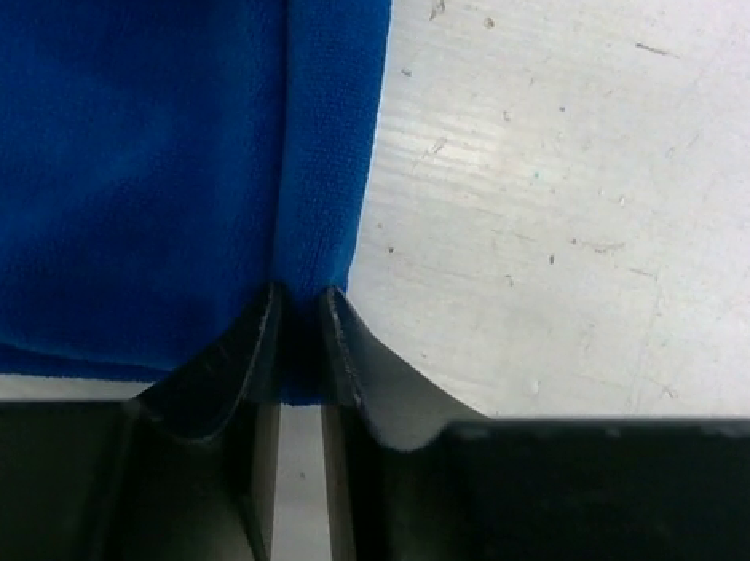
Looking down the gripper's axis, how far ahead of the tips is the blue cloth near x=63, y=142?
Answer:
around 3.6 cm
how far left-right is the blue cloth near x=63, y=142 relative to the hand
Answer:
6.0 cm left
